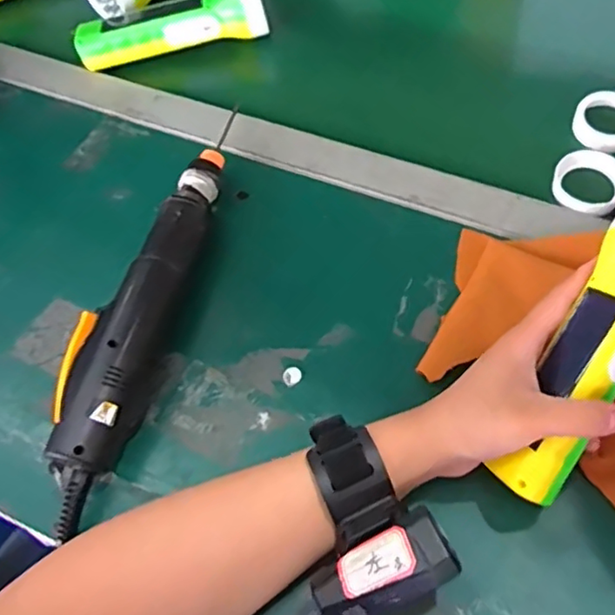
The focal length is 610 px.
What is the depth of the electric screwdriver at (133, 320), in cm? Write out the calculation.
Edge pixels: (196, 158), (61, 542)
True size across the view ~ 28.0 cm
Size in pixels = sqrt((196 - 61)**2 + (542 - 158)**2) = 407 px
Distance = focal length * true size / size in pixels = 610 * 28.0 / 407 = 42.0 cm
